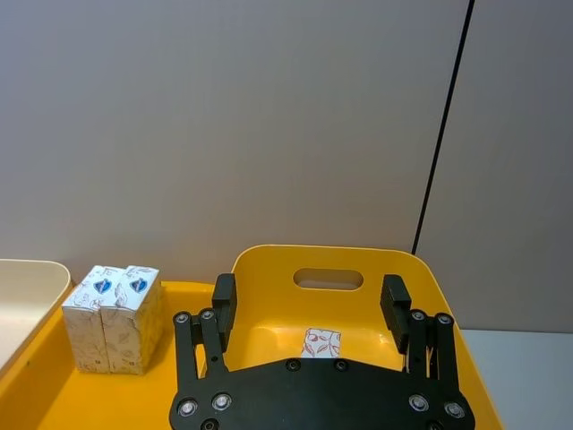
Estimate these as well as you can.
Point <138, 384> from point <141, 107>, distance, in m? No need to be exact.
0.28 meters.
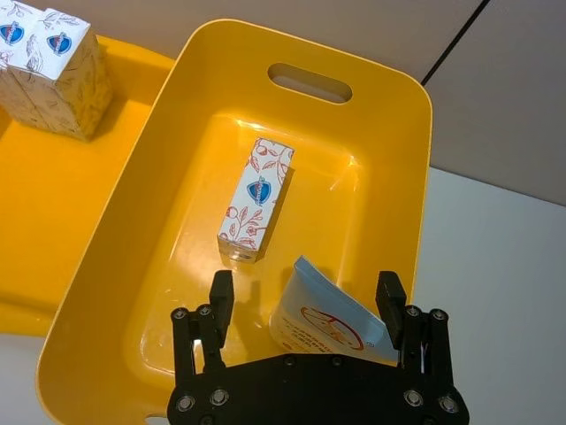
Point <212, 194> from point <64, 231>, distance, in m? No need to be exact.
0.14 meters.
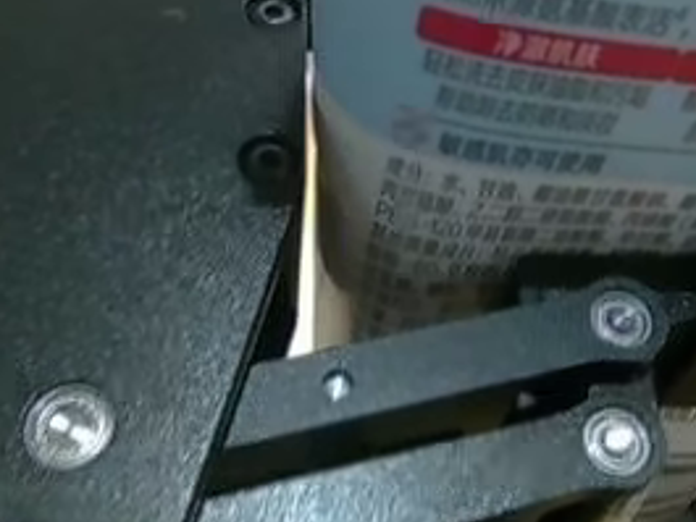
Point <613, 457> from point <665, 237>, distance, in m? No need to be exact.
0.02 meters.
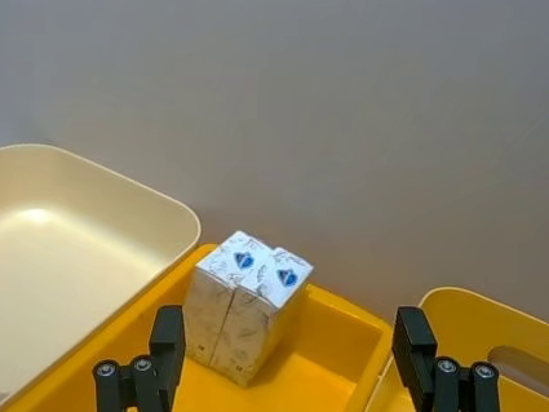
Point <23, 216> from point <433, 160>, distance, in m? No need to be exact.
0.43 meters.
